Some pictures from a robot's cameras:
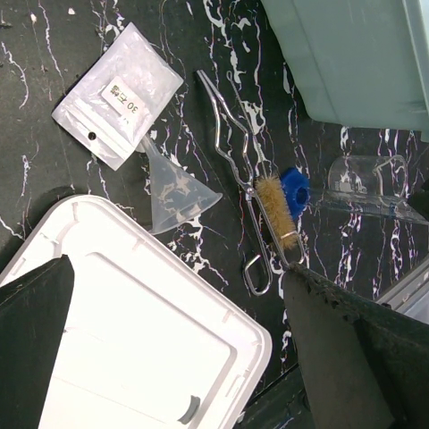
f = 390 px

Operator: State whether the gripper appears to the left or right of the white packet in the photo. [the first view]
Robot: right
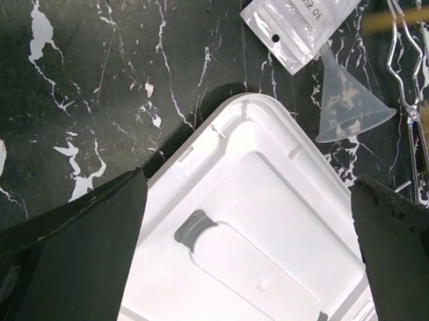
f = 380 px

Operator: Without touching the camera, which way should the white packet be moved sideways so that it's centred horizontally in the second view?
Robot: left
